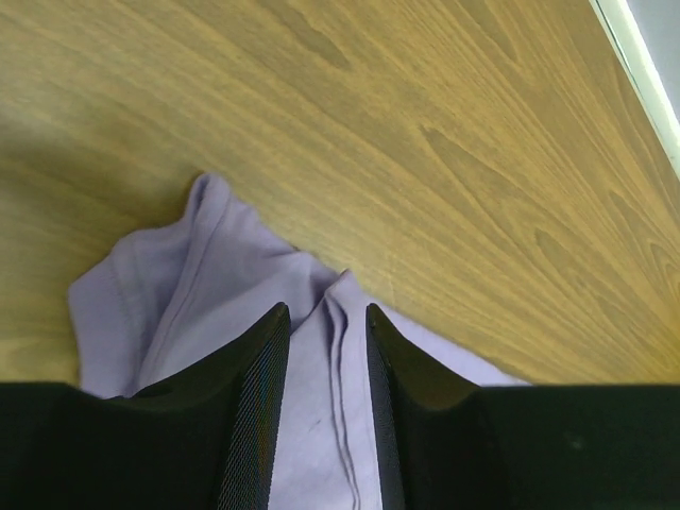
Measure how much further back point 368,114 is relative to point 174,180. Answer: About 37 millimeters.
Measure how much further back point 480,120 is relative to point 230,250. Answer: About 66 millimeters.
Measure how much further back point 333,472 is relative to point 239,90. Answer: About 62 millimeters.
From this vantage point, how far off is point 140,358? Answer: Its depth is about 159 millimeters.
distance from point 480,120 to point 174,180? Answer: Approximately 169 millimeters.
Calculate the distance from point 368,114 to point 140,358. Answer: About 145 millimeters apart.
